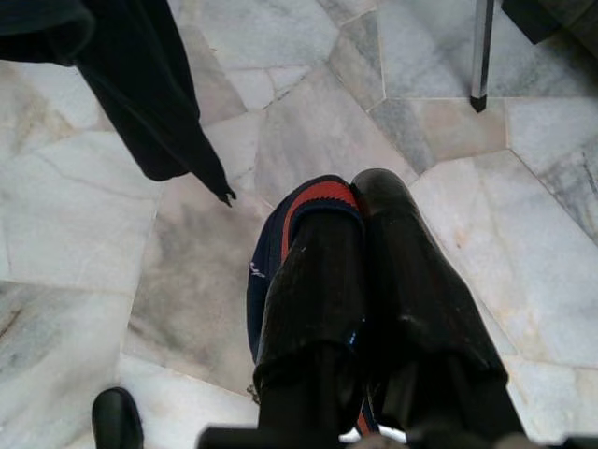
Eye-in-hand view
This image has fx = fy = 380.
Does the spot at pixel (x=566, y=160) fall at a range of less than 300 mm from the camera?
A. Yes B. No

B

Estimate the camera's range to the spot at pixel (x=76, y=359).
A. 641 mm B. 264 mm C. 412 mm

A

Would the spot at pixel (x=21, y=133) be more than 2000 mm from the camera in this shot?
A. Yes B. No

B

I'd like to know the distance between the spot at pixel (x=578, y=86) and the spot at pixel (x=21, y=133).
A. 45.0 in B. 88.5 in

A

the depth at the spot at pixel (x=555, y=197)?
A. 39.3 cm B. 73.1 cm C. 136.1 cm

B

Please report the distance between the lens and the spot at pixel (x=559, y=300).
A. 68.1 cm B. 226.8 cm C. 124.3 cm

A

